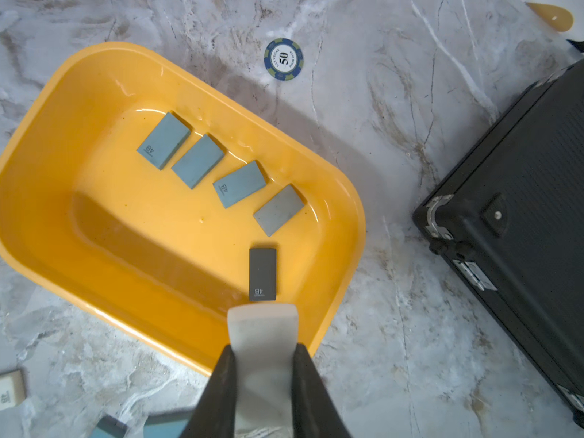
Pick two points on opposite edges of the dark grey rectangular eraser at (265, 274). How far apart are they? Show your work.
Real span ≈ 2.5 cm
Edges: (249, 274), (276, 274)
Span in the image = 276 - 249 = 27 px
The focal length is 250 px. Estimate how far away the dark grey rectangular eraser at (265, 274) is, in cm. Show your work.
Distance from the camera = focal length × real span / span in the image = 250 × 2.5 / 27 = 23.1 cm
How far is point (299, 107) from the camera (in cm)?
25.0
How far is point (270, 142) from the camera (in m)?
0.19
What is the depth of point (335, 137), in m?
0.25
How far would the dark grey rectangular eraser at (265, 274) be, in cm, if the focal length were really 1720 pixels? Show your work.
Distance from the camera = focal length × real span / span in the image = 1720 × 2.5 / 27 = 159.3 cm
